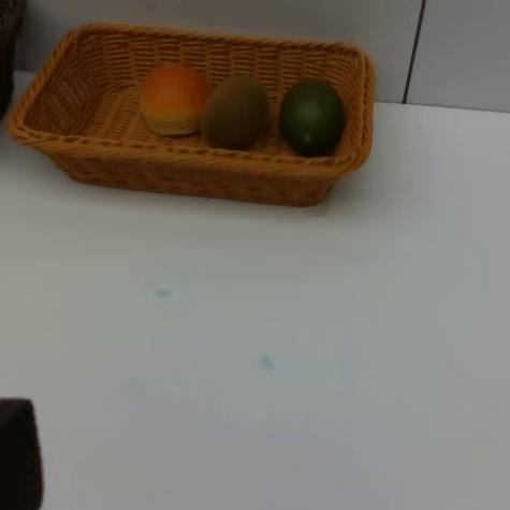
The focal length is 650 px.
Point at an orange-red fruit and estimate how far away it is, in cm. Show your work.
Position in the image: (174, 93)
Opposite edges: (162, 133), (183, 65)
Span in the image = √((183 − 162)² + (133 − 65)²) = 71 px
True span ≈ 6.6 cm
Distance from the camera = focal length × true span / span in the image = 650 × 6.6 / 71 = 60.4 cm
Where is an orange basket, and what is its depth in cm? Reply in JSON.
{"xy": [78, 115], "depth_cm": 63.0}
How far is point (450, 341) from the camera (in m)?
0.482
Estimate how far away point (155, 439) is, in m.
0.421
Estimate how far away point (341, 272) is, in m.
0.526
